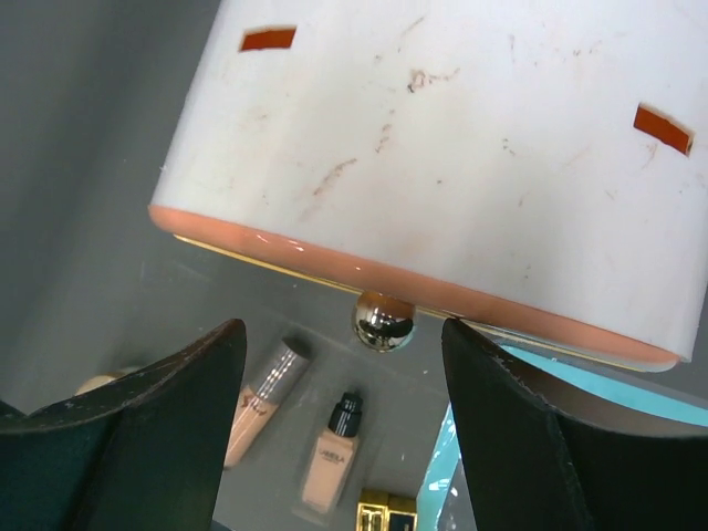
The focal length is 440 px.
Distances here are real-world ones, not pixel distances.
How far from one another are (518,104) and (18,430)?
0.127 metres

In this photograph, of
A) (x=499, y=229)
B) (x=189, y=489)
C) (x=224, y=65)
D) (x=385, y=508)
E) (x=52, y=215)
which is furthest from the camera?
(x=52, y=215)

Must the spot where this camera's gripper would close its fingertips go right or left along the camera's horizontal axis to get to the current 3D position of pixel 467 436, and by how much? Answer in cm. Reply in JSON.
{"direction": "right", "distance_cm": 3.5}

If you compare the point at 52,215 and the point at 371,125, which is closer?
the point at 371,125

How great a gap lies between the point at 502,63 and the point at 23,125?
46.6 centimetres

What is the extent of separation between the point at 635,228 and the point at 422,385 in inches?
10.23

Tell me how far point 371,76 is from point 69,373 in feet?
1.340

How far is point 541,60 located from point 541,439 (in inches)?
3.95

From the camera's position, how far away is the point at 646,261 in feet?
0.405

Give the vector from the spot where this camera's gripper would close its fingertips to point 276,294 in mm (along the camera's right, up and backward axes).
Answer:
(-64, -2, -226)

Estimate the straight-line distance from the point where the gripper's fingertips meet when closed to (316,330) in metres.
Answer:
0.224

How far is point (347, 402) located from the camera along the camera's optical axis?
0.341 metres

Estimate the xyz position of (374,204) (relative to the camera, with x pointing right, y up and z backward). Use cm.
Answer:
(0.6, 1.8, -11.8)

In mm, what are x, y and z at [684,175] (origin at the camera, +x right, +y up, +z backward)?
(97, 28, -126)

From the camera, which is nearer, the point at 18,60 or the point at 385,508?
the point at 385,508

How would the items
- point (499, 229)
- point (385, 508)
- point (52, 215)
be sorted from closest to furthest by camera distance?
point (499, 229)
point (385, 508)
point (52, 215)

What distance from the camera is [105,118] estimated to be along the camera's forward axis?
1.311ft

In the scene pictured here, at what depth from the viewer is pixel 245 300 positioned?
37.8cm

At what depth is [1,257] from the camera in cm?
40.5

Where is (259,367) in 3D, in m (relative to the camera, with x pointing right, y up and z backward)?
(-0.081, -0.085, -0.373)

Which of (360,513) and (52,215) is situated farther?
(52,215)

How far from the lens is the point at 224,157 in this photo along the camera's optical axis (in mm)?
134

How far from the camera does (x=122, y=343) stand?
0.388 meters

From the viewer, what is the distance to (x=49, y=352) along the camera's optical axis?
0.396 meters

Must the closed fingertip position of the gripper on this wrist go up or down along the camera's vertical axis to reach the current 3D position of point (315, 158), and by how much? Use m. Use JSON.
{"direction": "up", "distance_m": 0.051}

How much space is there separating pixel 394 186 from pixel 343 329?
26.1cm

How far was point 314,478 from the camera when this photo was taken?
1.096 feet
